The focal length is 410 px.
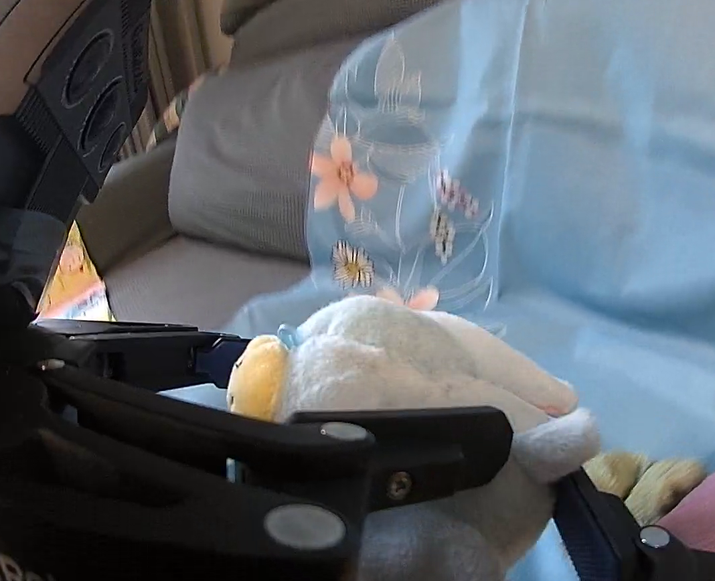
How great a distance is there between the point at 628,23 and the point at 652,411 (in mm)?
321

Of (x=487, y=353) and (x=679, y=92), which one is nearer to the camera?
(x=487, y=353)

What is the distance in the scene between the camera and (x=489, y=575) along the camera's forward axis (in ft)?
0.25

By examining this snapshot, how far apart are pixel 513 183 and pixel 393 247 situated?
0.507ft

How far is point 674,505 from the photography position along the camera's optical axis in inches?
5.35

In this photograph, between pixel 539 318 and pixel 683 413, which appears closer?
pixel 683 413

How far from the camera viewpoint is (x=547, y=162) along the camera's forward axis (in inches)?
12.50

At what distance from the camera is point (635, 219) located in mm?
272

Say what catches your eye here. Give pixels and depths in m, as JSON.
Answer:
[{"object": "grey sofa", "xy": [231, 177], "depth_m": 0.614}]

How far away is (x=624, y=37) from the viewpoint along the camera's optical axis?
242mm

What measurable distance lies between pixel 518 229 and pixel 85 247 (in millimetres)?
843

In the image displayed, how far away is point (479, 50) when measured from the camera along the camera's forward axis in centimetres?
34.5

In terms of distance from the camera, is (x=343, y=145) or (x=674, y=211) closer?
(x=674, y=211)

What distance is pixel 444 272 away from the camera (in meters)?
0.43

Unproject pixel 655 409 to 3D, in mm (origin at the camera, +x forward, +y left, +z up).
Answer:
(224, -208, -79)

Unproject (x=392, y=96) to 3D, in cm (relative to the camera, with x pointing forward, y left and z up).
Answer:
(41.8, -3.1, 21.5)

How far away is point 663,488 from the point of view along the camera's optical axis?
0.14m

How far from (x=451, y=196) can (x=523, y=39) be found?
6.92 inches
